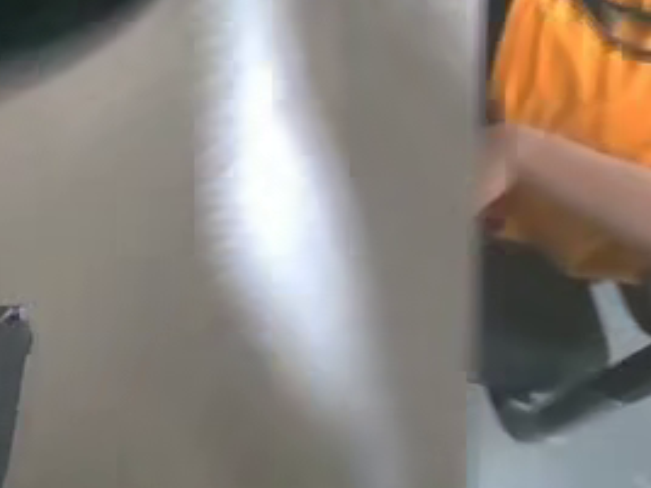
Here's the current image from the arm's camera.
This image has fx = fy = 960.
[INFO] range to the spot at (x=64, y=129) (cm): 13.6
[INFO] the spot at (x=103, y=231) z-depth (cm): 13.1
[INFO] the spot at (x=460, y=382) camera distance (cm): 17.9
[INFO] the spot at (x=83, y=260) z-depth (cm): 12.6
[INFO] closer one (the spot at (x=30, y=239), the spot at (x=324, y=40)): spot at (x=30, y=239)
